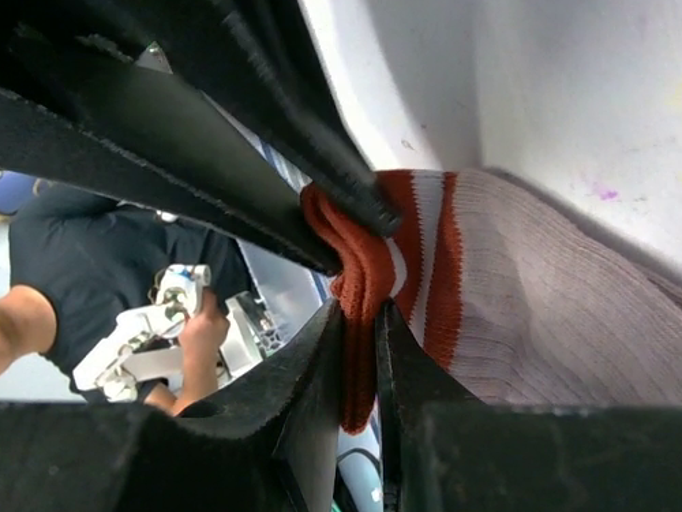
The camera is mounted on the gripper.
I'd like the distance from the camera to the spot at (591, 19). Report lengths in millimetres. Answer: The estimated depth of the spot at (591, 19) from the camera is 81 mm.
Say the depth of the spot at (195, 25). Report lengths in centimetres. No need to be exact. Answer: The spot at (195, 25) sits 9 cm from the camera.
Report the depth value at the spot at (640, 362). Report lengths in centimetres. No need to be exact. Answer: The spot at (640, 362) appears at a camera distance of 10 cm.
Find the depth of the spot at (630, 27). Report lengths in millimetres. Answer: Measured from the camera, the spot at (630, 27) is 75 mm away.
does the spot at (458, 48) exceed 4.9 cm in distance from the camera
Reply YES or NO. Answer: YES.
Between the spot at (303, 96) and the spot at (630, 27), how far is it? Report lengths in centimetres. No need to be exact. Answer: The 3D distance between the spot at (630, 27) and the spot at (303, 96) comes to 7 cm.
